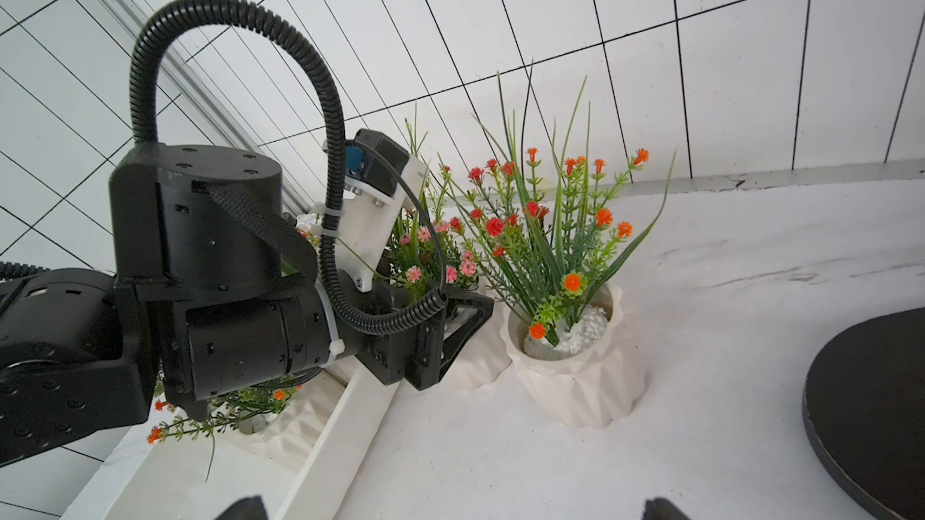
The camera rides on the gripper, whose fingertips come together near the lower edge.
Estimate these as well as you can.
Input: How far laterally do the gripper fingers have to travel to be aligned with the orange-flowered pot located at (577, 367)? Report lengths in centimetres. Just the number. Count right as positive.
Output: +7.6
Input: Ignoring left-right and up-down, how far ahead of the fingers along the approach axis is the orange-flowered pot located at (577, 367)? Report lengths in centimetres. Just the number.
Output: 14.0
